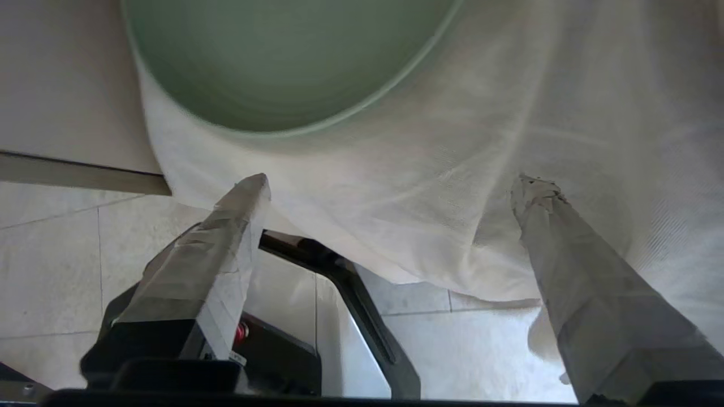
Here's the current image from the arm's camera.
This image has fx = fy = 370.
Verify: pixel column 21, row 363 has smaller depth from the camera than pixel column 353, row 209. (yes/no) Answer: No
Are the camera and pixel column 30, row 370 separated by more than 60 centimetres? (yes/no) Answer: Yes
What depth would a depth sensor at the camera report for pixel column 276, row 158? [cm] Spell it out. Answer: Nineteen centimetres
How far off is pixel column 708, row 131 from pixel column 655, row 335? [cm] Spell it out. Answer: Eight centimetres
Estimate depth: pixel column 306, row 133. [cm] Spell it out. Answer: Seventeen centimetres
